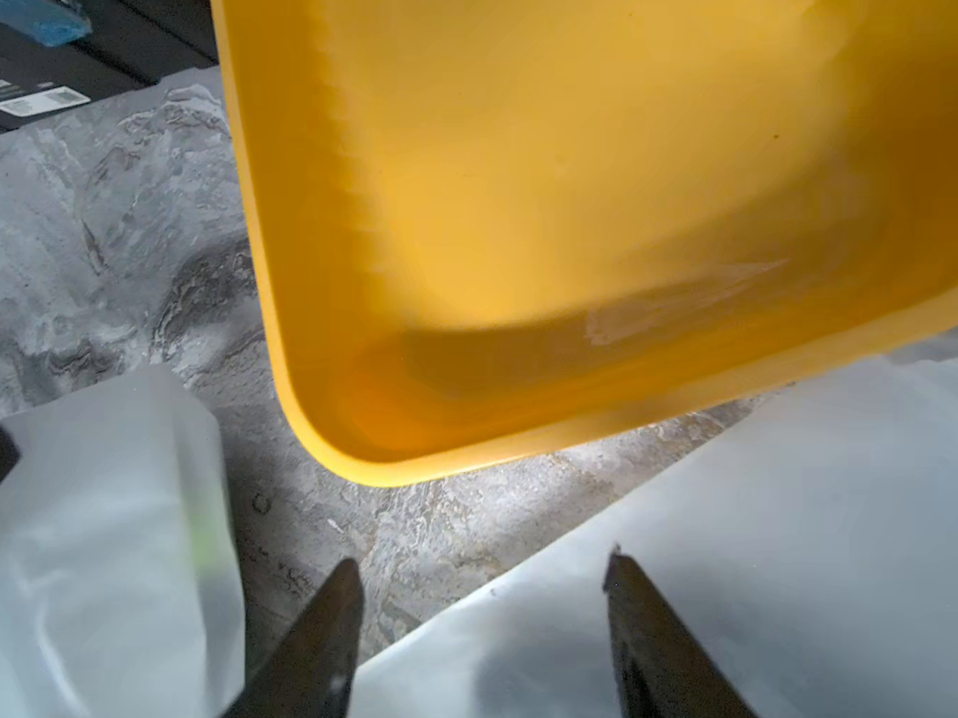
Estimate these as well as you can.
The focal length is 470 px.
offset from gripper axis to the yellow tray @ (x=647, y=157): Right by 7 cm, up by 5 cm
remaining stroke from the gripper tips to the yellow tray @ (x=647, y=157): 15 cm
